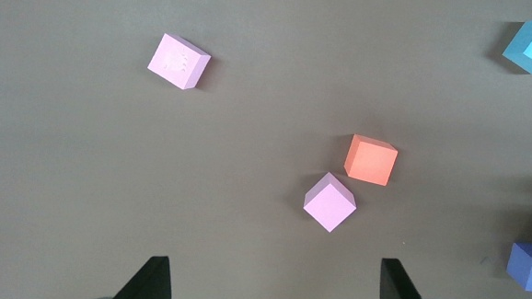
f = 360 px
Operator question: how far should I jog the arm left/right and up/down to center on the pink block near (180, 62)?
Go 0.165 m left and 0.151 m up.
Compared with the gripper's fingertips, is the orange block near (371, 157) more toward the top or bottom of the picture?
The orange block near (371, 157) is closer to the top edge than the gripper's fingertips.
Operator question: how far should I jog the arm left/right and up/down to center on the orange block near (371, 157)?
Go 0.124 m right and 0.006 m up.
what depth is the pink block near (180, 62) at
Estimated at 0.532 m.
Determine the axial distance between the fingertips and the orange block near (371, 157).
0.391 m or so.
